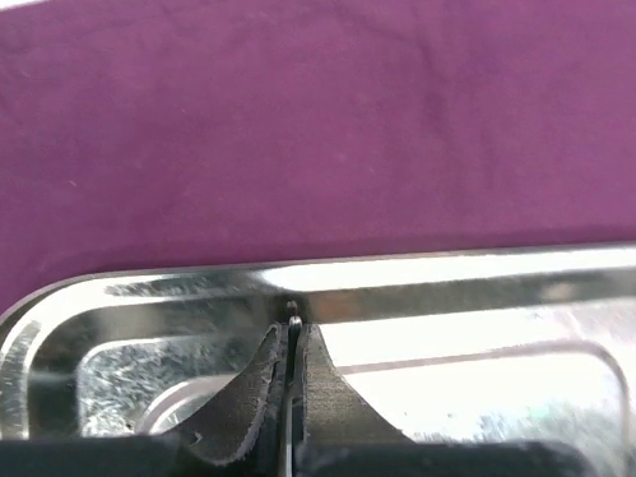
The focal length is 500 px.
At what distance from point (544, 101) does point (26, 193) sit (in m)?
0.156

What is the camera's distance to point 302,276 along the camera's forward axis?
0.485 feet

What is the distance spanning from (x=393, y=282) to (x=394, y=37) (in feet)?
0.240

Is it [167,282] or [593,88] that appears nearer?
[167,282]

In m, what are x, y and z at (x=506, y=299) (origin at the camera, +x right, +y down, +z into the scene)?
(0.063, 0.020, 0.163)

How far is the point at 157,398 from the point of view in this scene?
0.477 feet

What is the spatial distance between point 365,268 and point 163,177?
6.4cm

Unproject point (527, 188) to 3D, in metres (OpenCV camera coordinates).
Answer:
(0.068, -0.016, 0.161)

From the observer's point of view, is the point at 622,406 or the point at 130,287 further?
the point at 622,406

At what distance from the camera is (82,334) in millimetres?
139

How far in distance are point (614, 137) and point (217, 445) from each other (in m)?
0.163

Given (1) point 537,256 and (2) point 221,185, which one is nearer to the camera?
(2) point 221,185

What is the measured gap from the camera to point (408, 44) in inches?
5.82

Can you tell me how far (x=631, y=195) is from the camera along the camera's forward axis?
0.555 ft

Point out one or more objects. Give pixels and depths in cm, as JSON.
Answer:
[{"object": "steel tray", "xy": [509, 288], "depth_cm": 16.3}]

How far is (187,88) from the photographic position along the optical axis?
5.39 inches

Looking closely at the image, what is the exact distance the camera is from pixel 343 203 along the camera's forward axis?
149 mm

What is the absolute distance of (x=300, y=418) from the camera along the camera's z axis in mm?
79
